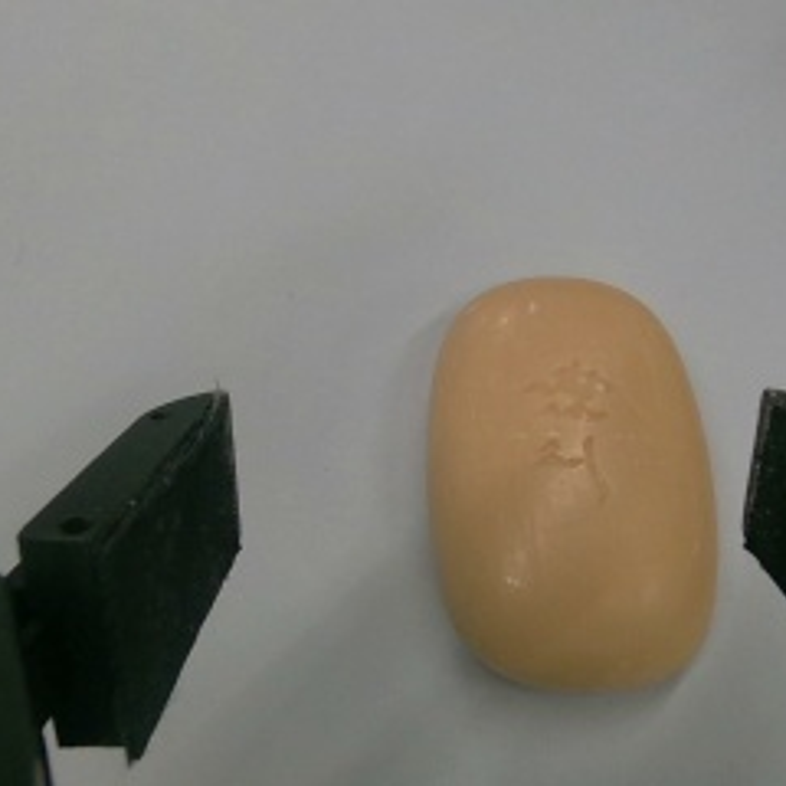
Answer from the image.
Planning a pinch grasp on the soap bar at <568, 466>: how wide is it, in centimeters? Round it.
Approximately 6 cm.
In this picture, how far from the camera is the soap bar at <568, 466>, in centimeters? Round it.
I'd say 14 cm.
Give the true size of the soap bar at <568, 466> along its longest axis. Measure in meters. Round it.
Maybe 0.09 m.
